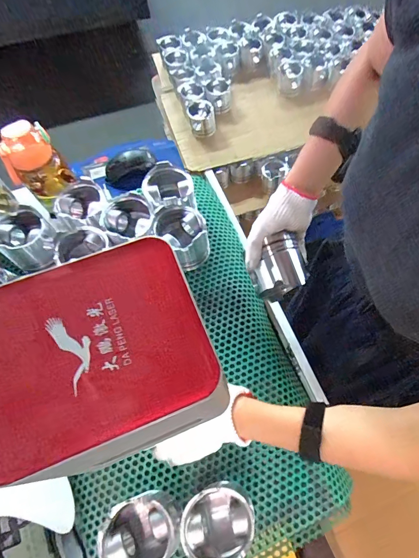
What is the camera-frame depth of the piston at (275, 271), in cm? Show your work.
Opposite edges: (279, 232), (279, 301)
Actual span across the line of sight ~ 11.2 cm
Span in pixels = 301 - 232 = 69 px
Focal length ~ 340 px
Distance = focal length * actual span / span in pixels = 340 * 11.2 / 69 = 55.2 cm
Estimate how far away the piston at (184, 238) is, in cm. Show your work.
Opposite edges: (161, 207), (206, 261)
Actual span across the line of sight ~ 12.9 cm
Span in pixels = sqrt((206 - 161)**2 + (261 - 207)**2) = 70 px
Distance = focal length * actual span / span in pixels = 340 * 12.9 / 70 = 62.7 cm
